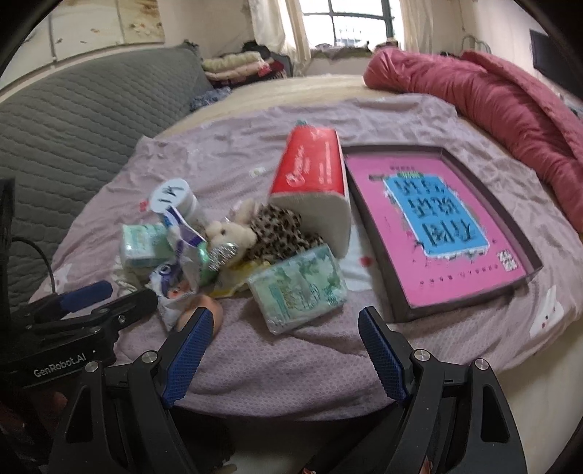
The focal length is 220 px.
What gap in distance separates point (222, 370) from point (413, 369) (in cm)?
17.4

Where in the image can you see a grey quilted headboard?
[73, 120]

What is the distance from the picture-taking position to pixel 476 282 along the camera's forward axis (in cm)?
18.0

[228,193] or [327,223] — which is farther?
[228,193]

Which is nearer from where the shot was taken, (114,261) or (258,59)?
(114,261)

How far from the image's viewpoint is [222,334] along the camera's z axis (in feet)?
0.66

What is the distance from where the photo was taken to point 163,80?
862 millimetres

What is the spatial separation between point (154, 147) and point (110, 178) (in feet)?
0.66

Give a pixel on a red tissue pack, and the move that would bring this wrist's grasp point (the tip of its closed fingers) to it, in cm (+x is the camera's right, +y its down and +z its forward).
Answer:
(313, 183), offset (2.2, -9.6, 6.6)

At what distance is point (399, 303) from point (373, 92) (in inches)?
42.60

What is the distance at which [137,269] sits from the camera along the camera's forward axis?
225mm

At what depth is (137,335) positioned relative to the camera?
206 mm

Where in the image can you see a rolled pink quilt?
(492, 98)

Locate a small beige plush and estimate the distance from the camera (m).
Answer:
[234, 233], 0.198 m

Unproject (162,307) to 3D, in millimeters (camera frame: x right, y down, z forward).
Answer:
(-116, 53, 181)

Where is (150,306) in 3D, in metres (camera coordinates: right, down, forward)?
(-0.095, 0.040, 0.132)

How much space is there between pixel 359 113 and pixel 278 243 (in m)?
0.58

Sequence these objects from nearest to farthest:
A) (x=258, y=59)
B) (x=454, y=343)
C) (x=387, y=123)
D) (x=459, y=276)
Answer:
(x=454, y=343)
(x=459, y=276)
(x=387, y=123)
(x=258, y=59)

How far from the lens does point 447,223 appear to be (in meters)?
0.24

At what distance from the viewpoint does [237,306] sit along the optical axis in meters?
0.21

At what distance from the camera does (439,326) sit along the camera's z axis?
165mm
